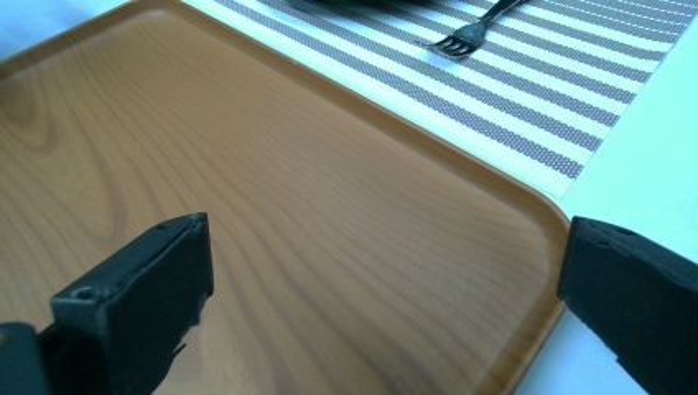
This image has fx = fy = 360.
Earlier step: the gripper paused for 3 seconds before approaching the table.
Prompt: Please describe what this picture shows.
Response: The picture shows a brown wood-grain tray on a light surface, with a dark utensil resting on a striped placemat behind it and two dark gripper fingers in the foreground.

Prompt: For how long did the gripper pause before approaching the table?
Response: The gripper paused for 3 seconds.

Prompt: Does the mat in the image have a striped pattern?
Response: Yes, the mat has a striped pattern.

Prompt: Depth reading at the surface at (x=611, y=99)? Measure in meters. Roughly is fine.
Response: 0.20 m

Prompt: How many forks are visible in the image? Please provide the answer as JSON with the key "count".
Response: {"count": 1}

